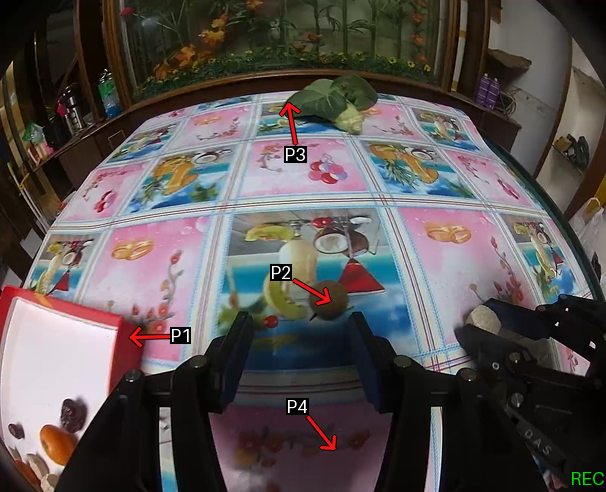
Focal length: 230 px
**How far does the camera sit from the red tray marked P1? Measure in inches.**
4.3

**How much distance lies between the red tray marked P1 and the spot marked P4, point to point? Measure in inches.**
5.2

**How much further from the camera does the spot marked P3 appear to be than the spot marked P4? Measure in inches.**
8.3

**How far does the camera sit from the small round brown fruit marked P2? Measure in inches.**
5.7

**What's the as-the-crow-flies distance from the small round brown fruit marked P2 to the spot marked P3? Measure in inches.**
12.0

